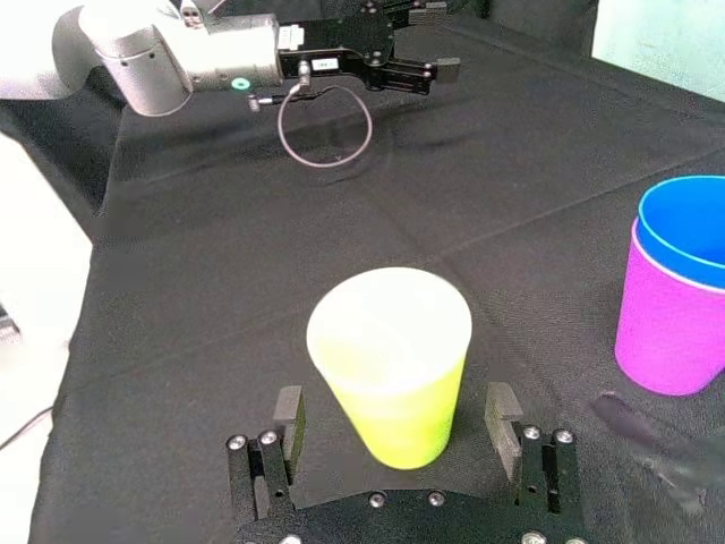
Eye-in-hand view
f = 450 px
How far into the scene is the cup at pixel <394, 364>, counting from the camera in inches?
8.0
